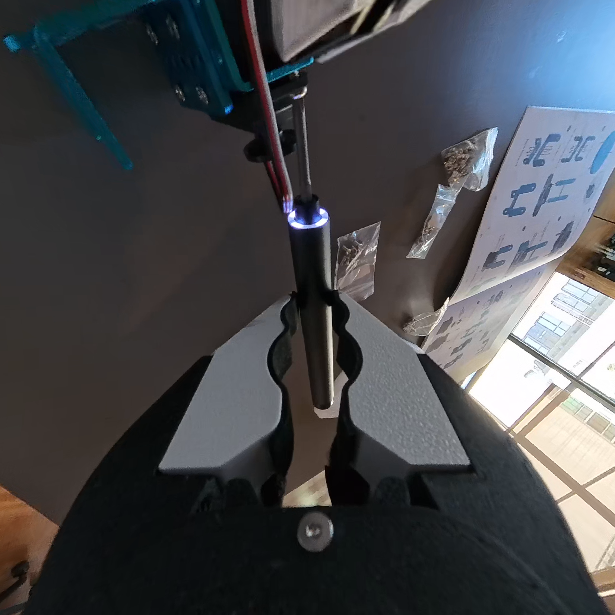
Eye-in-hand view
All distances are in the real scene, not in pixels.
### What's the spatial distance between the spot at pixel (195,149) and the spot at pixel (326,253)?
~2.8 inches

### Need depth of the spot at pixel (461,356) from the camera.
~21.0 inches

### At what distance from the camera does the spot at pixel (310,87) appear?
~5.6 inches

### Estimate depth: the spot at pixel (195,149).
~5.2 inches

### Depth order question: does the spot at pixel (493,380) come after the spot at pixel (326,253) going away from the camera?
yes

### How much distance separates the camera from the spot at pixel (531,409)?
~138.6 inches

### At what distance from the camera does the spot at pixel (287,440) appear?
~3.0 inches

